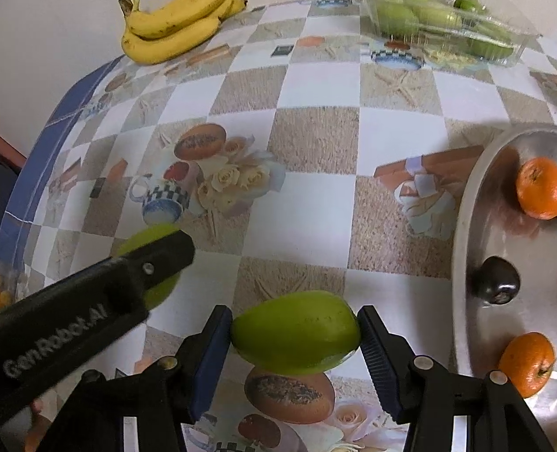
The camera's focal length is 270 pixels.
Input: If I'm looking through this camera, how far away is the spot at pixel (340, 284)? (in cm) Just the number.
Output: 15
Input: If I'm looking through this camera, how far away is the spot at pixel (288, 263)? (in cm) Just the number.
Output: 16
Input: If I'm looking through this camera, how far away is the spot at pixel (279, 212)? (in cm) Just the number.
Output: 17
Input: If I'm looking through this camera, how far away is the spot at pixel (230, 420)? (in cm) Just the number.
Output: 13
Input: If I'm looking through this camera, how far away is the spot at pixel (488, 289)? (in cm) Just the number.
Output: 11
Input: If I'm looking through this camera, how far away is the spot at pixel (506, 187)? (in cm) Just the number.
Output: 13
